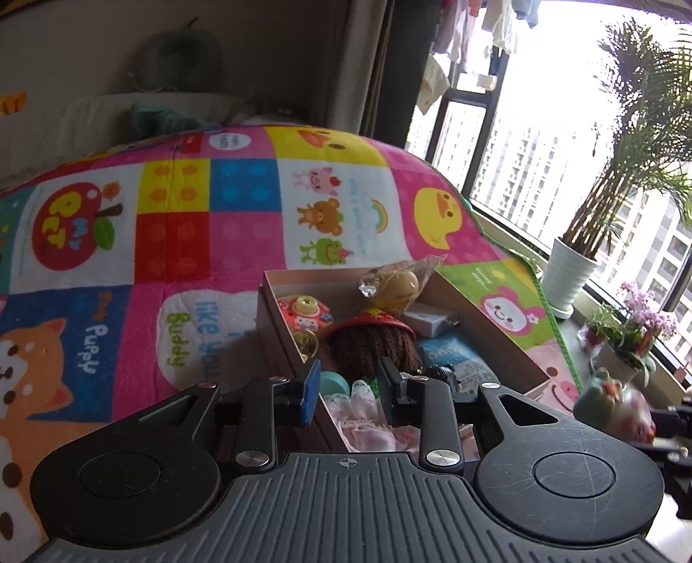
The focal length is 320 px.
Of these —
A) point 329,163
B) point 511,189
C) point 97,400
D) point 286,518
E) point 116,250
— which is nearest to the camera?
point 286,518

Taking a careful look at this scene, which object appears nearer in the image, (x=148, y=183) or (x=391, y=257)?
(x=148, y=183)

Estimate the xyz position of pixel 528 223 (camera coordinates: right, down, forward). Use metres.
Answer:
(1.418, -0.492, 2.205)

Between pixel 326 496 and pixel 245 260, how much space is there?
381 millimetres

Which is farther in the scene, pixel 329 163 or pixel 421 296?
pixel 329 163

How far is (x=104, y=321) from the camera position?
0.263 metres

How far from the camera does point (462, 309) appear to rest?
32.8 cm

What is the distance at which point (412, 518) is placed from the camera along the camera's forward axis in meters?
0.044

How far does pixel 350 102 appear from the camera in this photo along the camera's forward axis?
0.782 m

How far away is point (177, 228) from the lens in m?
0.368

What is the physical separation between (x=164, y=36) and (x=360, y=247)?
113.8 centimetres

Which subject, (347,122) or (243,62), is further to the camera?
(243,62)

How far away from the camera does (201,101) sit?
33.84 inches

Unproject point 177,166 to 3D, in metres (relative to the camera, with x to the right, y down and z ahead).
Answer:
(-0.239, -0.170, 0.391)

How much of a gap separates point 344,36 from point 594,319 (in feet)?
5.811

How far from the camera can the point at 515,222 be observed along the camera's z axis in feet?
7.627

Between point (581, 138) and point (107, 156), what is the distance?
2480mm

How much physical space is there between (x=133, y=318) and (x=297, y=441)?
21.0 cm

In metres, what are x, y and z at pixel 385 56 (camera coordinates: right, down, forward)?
(0.111, -0.661, 0.755)

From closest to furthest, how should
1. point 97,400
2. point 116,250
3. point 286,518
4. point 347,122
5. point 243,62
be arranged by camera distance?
point 286,518
point 97,400
point 116,250
point 347,122
point 243,62

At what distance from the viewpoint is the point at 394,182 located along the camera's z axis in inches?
21.01

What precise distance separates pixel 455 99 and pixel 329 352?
3.303m

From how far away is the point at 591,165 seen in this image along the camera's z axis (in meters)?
1.588
